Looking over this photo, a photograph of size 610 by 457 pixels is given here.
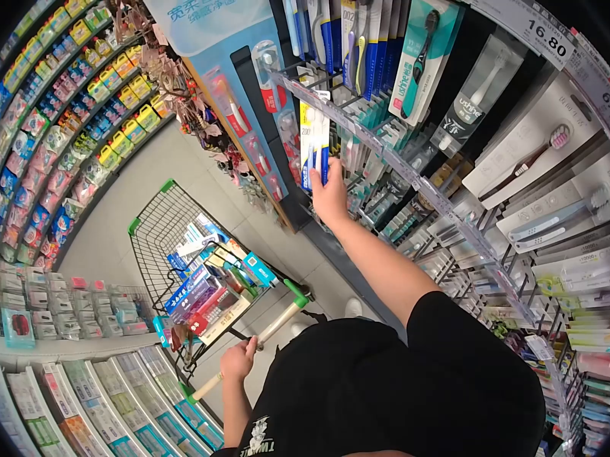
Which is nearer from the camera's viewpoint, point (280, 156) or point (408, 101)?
point (408, 101)

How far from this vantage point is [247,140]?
59.3 centimetres

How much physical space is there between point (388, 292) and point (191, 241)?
3.446ft

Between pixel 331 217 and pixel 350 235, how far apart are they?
0.052 metres

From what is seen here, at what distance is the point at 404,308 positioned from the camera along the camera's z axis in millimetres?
367

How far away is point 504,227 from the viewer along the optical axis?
24.9cm

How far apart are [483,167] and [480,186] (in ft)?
0.123

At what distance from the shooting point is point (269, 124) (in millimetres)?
610

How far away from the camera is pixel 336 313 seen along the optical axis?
1475 mm

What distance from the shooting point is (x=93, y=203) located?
2.155 meters

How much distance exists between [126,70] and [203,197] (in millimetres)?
1641

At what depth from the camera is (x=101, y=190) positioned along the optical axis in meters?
2.121

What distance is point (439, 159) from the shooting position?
383mm

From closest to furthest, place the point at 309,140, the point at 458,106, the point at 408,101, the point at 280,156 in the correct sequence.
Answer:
the point at 458,106
the point at 408,101
the point at 309,140
the point at 280,156

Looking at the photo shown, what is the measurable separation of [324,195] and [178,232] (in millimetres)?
1084

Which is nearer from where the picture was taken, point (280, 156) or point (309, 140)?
point (309, 140)

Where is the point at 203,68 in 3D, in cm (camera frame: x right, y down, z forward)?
(-19.5, -31.0, 34.0)

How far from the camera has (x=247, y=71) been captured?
16.24 inches

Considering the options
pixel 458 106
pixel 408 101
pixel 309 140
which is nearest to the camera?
pixel 458 106

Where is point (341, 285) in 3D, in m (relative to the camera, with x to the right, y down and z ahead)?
(0.243, 0.384, 1.523)

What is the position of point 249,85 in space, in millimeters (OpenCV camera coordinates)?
(-128, -325, 449)

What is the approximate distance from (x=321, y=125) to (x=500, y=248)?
0.429 meters
